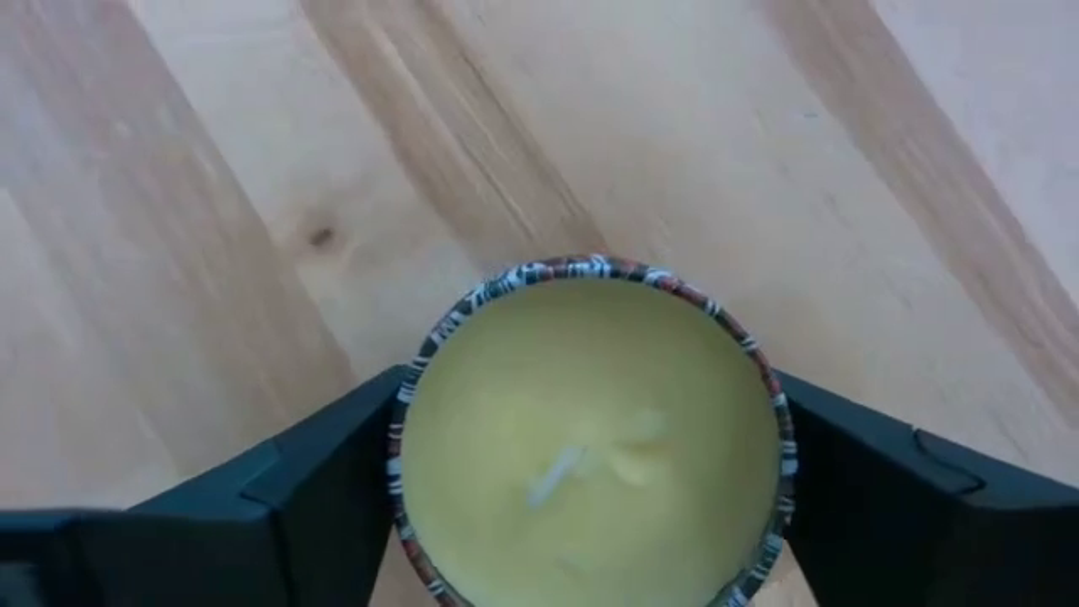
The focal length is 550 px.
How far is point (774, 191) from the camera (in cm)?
11.2
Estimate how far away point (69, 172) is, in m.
0.120
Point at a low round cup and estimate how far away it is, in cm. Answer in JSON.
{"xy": [589, 442], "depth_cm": 8.5}
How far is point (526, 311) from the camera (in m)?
0.084
